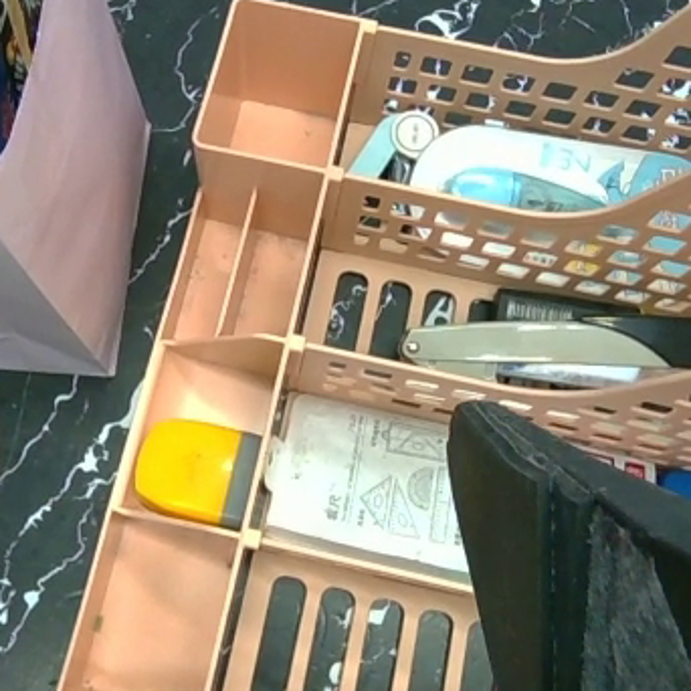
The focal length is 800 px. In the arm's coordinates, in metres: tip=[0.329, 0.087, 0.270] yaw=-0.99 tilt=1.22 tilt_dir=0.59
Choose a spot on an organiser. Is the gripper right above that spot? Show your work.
Organiser: at (300, 665)
Spot straight below the gripper: (244, 513)
Offset right in the image ≈ 0.024 m
Offset up in the image ≈ -0.060 m
Image right, in the arm's axes = (cos(yaw), sin(yaw)) = (cos(-0.99), sin(-0.99)) = (0.549, -0.836)
Image up, in the arm's axes = (-sin(yaw), cos(yaw)) = (0.836, 0.549)
Move = offset right × image right + offset up × image up = 0.024 × (0.549, -0.836) + (-0.060) × (0.836, 0.549) = (-0.037, -0.053) m
Target = tip + move = (0.329, 0.087) + (-0.037, -0.053) = (0.292, 0.034) m
Length of the move = √((-0.037)² + (-0.053)²) = 0.065 m
Lined up (within 0.02 m)? 0.065 ≥ 0.02, so no
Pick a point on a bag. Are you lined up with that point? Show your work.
Bag: at (9, 275)
Spot straight below the gripper: (244, 513)
Offset right in the image ≈ -0.080 m
Offset up in the image ≈ 0.075 m
Image right, in the arm's axes = (cos(yaw), sin(yaw)) = (cos(-0.99), sin(-0.99)) = (0.549, -0.836)
Image up, in the arm's axes = (-sin(yaw), cos(yaw)) = (0.836, 0.549)
Move = offset right × image right + offset up × image up = -0.080 × (0.549, -0.836) + 0.075 × (0.836, 0.549) = (0.019, 0.108) m
Target = tip + move = (0.329, 0.087) + (0.019, 0.108) = (0.348, 0.195) m
Length of the move = √(0.019² + 0.108²) = 0.110 m
Lined up (within 0.02 m)? 0.110 ≥ 0.02, so no
